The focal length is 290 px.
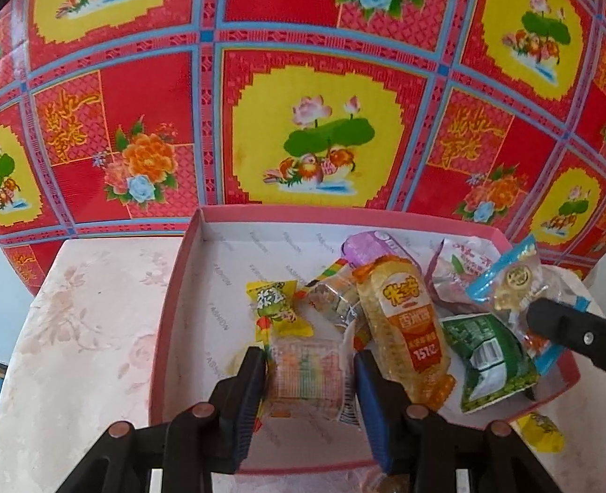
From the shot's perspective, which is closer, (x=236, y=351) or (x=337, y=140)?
(x=236, y=351)

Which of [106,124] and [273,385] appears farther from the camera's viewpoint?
[106,124]

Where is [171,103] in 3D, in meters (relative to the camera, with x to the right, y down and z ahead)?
(-0.084, -0.094, 0.155)

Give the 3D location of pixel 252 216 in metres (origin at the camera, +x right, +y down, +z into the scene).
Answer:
(-0.038, -0.023, 0.214)

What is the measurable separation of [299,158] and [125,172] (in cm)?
13.0

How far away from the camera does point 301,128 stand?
178 mm

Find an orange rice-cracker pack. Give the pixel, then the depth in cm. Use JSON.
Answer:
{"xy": [405, 331], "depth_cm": 14.0}

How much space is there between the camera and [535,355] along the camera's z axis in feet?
0.329

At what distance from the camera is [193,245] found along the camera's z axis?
193mm

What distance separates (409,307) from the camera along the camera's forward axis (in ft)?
0.485

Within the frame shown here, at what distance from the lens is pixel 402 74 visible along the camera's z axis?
15.3 cm

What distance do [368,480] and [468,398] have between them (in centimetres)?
8.0

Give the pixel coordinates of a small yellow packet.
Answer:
[541, 430]

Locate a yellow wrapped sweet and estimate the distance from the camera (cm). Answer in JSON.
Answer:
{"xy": [274, 306], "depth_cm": 16.1}

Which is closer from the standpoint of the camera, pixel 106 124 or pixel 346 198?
pixel 106 124

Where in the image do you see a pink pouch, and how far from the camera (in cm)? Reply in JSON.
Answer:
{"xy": [464, 270], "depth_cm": 18.7}

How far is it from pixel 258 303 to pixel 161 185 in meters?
0.118

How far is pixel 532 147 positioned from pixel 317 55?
0.195 metres

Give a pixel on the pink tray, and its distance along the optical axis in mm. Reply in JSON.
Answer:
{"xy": [168, 319], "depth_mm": 137}

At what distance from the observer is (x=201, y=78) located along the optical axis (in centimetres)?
14.7

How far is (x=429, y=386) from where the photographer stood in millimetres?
131

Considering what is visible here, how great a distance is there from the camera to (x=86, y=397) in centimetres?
11.5

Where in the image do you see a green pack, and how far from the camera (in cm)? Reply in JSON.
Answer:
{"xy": [492, 360], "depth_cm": 13.1}
